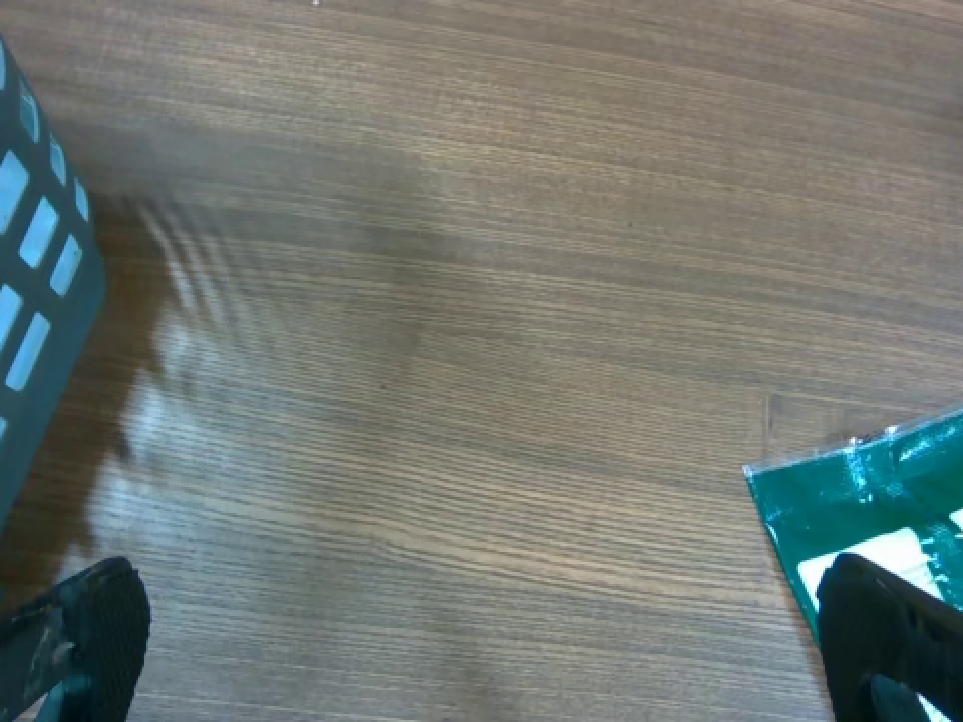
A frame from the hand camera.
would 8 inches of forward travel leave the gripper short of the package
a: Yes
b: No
b
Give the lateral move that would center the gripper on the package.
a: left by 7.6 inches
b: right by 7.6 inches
b
